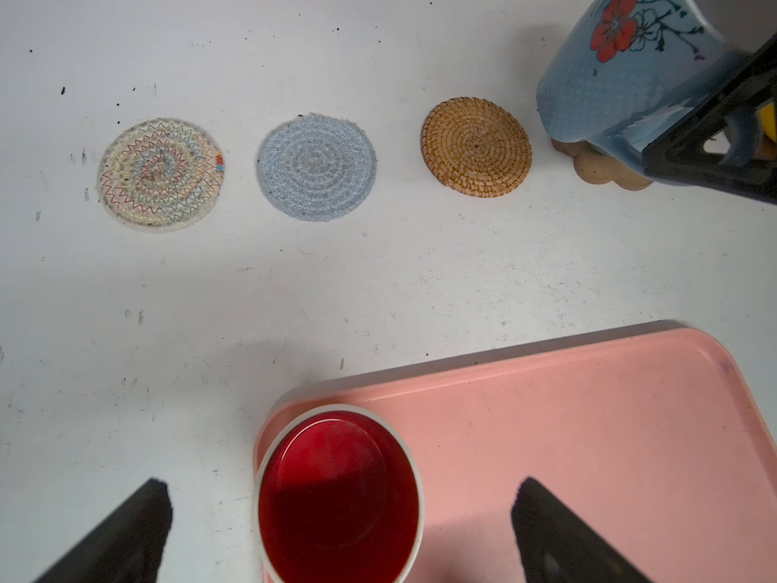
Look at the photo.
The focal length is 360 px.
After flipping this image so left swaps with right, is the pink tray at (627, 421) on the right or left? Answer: left
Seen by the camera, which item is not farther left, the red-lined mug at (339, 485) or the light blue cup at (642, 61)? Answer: the light blue cup
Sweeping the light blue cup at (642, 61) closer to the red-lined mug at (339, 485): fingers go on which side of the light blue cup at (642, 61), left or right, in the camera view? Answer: right
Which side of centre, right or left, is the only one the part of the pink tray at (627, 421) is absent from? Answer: left
